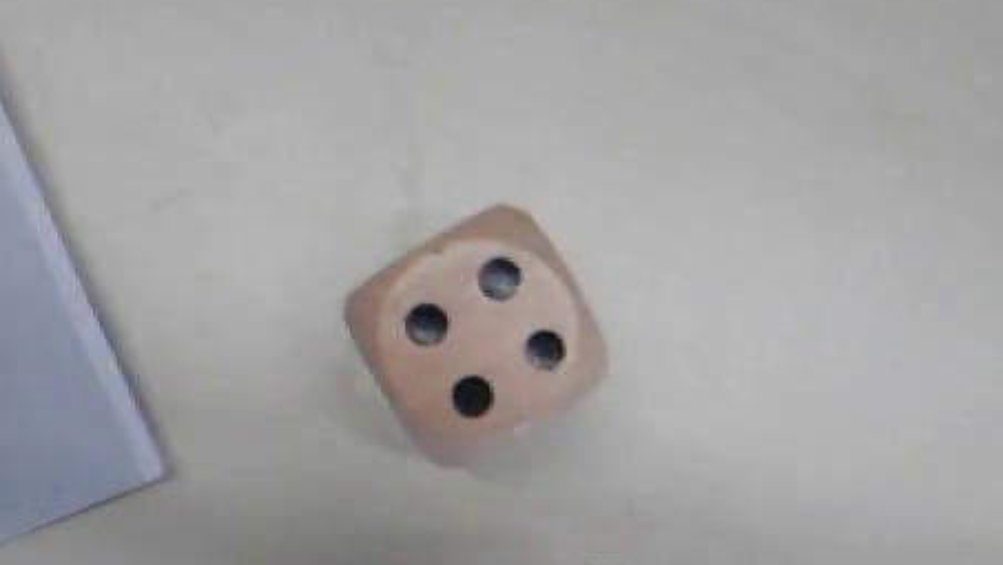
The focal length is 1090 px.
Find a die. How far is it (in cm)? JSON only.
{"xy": [477, 333], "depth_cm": 14.3}
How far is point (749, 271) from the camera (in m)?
0.173
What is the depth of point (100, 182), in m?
0.167
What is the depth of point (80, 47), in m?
0.167
